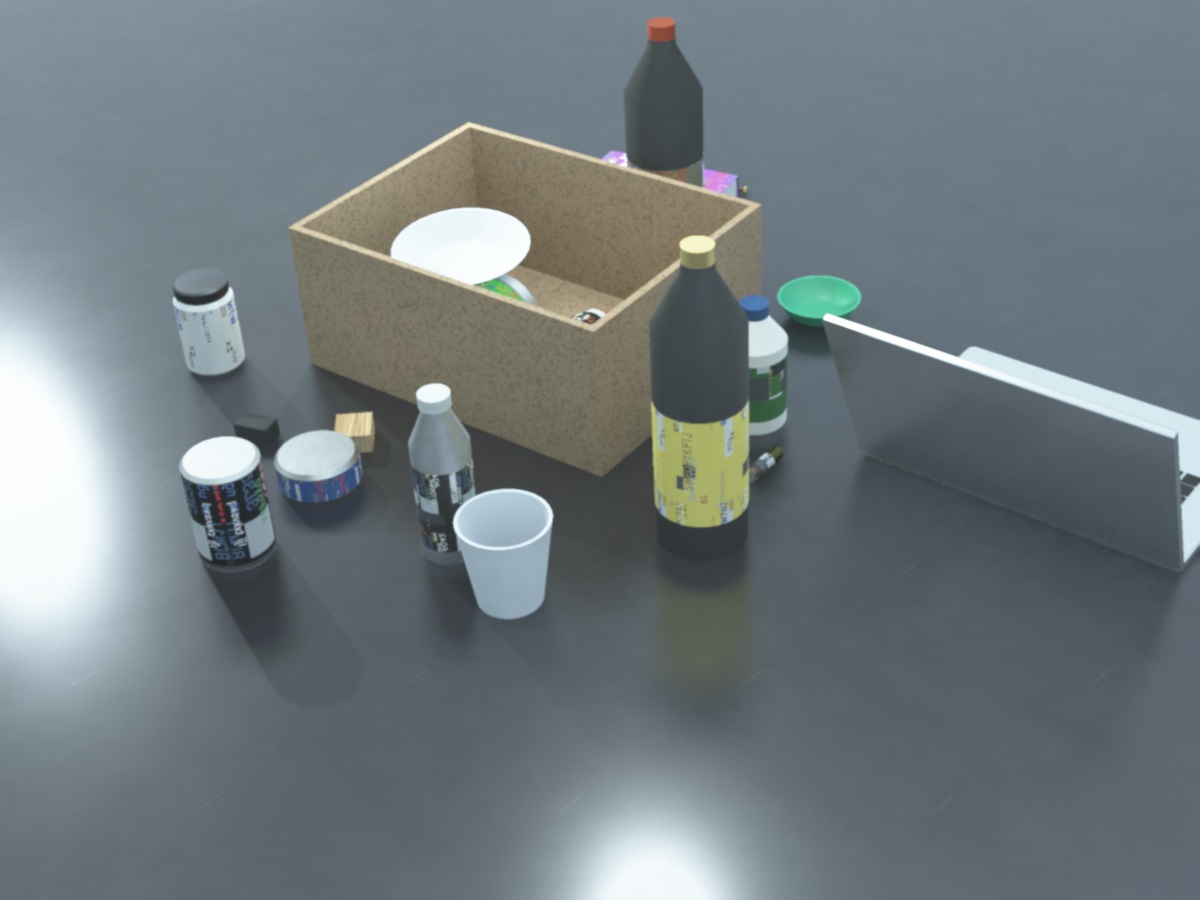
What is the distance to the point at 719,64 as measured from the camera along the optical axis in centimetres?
259.0

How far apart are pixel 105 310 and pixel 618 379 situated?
2.305ft

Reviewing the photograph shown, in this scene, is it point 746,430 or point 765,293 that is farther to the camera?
point 765,293

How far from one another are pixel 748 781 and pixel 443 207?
2.939 ft

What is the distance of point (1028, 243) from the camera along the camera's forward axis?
211.4 centimetres

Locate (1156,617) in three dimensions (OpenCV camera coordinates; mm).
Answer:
(490, 147, 1559)

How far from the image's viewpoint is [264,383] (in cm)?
194.0

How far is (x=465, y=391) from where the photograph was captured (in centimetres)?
183.1

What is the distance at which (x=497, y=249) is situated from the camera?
193.9 centimetres

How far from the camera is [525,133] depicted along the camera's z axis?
2429mm

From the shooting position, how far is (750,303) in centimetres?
176.3

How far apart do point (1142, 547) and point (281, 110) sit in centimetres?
144.2

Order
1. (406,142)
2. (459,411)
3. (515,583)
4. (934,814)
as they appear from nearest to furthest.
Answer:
(934,814), (515,583), (459,411), (406,142)

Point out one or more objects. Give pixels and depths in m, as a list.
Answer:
- can (228, 504): 1.623 m

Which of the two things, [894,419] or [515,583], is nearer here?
[515,583]

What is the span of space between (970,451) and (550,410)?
1.356ft

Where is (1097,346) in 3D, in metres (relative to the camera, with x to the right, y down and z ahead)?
(0.540, -0.112, 1.922)

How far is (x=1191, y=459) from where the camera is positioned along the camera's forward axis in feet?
5.665
